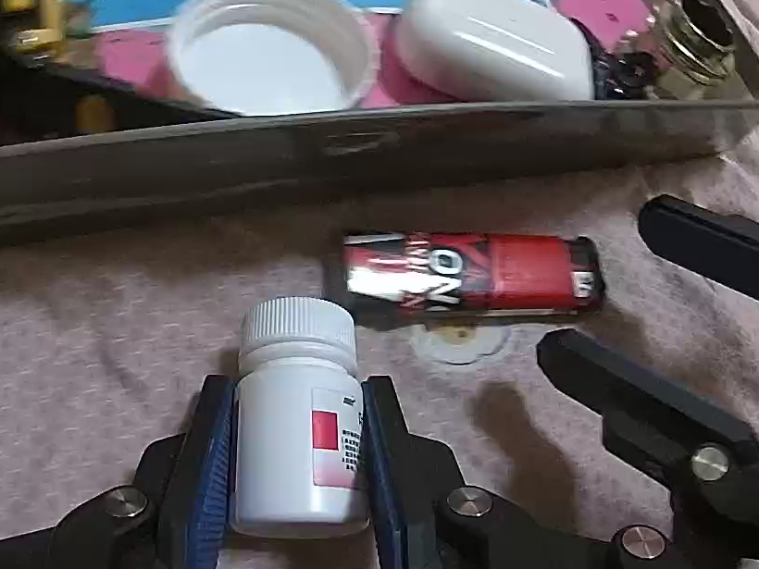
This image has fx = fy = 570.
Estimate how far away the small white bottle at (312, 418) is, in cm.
10.9
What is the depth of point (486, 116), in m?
0.117
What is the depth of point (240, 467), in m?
0.101
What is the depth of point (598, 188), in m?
0.163
